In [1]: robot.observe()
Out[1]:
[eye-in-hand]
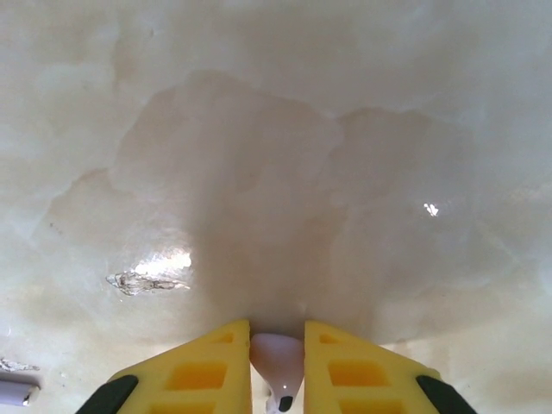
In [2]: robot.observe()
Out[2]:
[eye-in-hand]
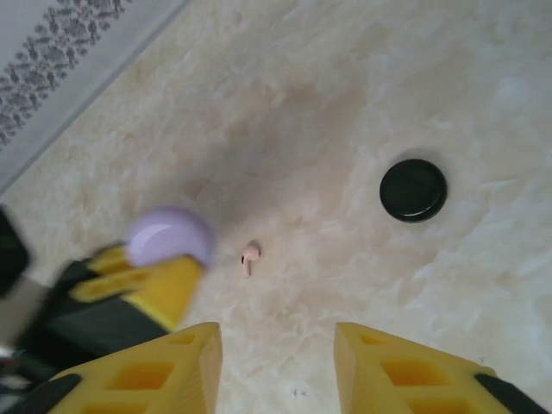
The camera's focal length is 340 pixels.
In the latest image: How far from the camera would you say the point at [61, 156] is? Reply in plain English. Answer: Relative to the camera, the point at [61, 156] sits at a depth of 59.2 cm.
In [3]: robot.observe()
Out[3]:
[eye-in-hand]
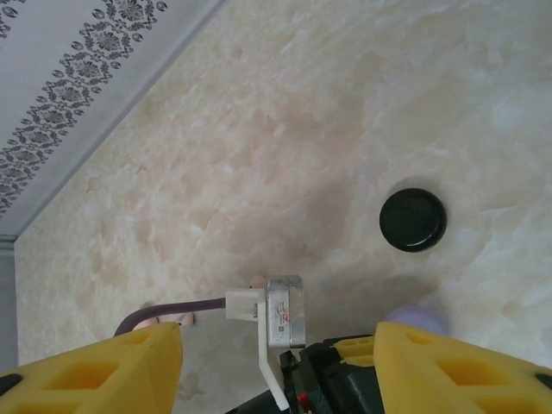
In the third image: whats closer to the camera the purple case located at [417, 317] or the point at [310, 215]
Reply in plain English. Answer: In the depth comparison of the purple case located at [417, 317] and the point at [310, 215], the closer one is the purple case located at [417, 317].
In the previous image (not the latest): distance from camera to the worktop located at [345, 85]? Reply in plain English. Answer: From the lens, the worktop located at [345, 85] is about 31.5 cm away.
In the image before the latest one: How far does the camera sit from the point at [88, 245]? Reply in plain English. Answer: The camera sees the point at [88, 245] at a depth of 51.0 cm.
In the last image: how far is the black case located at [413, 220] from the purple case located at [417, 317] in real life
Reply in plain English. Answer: The estimated distance from the black case located at [413, 220] to the purple case located at [417, 317] is 7.0 cm.
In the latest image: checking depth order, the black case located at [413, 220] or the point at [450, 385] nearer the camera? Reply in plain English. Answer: Between the black case located at [413, 220] and the point at [450, 385], the one closer to the camera is the point at [450, 385].
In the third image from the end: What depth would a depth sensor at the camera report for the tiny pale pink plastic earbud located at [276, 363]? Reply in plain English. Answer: The tiny pale pink plastic earbud located at [276, 363] has a depth from the camera of 8.8 cm.
